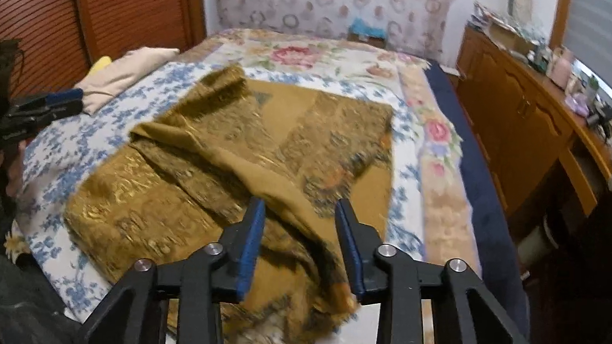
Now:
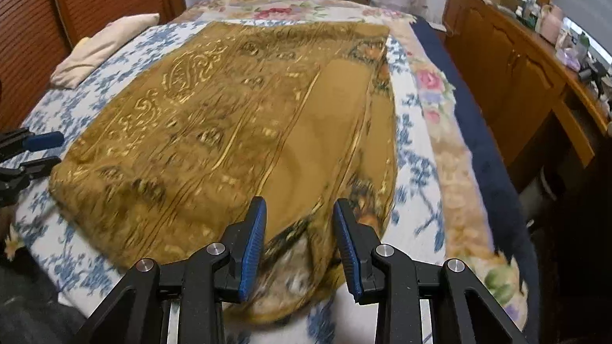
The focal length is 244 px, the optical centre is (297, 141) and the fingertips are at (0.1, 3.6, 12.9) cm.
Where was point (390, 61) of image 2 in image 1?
[395, 128]
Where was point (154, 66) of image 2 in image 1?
[170, 109]
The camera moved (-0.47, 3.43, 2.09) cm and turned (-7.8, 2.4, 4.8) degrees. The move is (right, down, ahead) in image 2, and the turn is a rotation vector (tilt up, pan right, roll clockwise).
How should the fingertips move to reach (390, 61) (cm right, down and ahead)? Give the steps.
In image 1: (395, 128)
Lens distortion: too large to triangulate
Estimated depth: about 29.9 cm
Right of the camera: about 12.6 cm
Down from the camera: about -10.7 cm
From the fingertips = (right, down, depth) - fingertips = (12.6, -10.7, 29.9) - (0.1, 3.6, 12.9) = (12.5, -14.3, 17.0) cm
If I closed now, would that point be between the fingertips? no
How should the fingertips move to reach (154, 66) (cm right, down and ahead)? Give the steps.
In image 1: (170, 109)
Lens distortion: too large to triangulate
Estimated depth: about 24.9 cm
Right of the camera: about -17.4 cm
Down from the camera: about -9.1 cm
From the fingertips = (right, down, depth) - fingertips = (-17.4, -9.1, 24.9) - (0.1, 3.6, 12.9) = (-17.5, -12.7, 12.0) cm
If I closed now, would that point be between the fingertips? no
